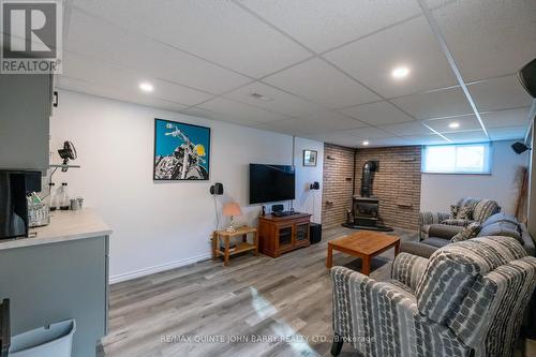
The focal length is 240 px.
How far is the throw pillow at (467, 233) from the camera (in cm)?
262.9
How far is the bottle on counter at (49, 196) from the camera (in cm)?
240.8
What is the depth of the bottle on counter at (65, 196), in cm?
248.2
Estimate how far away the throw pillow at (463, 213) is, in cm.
433.2
